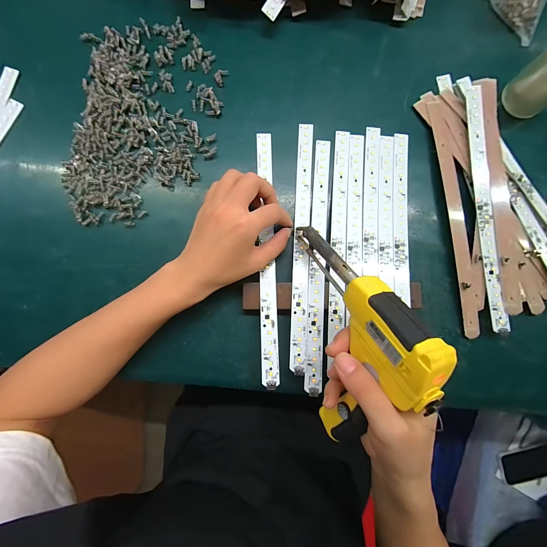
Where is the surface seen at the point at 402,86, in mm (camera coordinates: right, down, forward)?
(162, -235, 330)

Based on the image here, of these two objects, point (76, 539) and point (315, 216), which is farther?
point (315, 216)

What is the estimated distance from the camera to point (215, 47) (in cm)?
32.2

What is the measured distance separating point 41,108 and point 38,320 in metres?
0.247

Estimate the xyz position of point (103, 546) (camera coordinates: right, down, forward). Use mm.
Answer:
(-105, 169, 162)

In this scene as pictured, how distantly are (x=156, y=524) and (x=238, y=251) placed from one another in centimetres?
21.3

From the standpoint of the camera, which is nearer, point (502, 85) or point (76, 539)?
point (76, 539)

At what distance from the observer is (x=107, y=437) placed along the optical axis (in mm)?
630

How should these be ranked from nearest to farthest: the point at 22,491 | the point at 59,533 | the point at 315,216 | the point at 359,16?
the point at 59,533
the point at 22,491
the point at 315,216
the point at 359,16

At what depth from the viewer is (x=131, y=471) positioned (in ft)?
2.144

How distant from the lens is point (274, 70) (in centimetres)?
32.2

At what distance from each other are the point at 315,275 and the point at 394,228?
10.8cm

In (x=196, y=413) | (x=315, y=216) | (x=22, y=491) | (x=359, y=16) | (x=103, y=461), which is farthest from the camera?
(x=103, y=461)

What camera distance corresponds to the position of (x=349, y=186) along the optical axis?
0.310 meters

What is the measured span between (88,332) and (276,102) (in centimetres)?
32.7

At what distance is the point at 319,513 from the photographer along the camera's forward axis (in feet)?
0.820

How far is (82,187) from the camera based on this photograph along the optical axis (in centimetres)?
29.9

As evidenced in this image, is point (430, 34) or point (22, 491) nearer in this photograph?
point (22, 491)

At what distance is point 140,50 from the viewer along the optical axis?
317mm

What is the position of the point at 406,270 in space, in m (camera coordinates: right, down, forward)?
(0.147, -0.004, 0.292)

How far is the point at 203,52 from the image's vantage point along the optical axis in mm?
317

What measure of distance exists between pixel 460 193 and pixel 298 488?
375 millimetres

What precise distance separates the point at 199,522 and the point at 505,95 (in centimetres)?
55.5
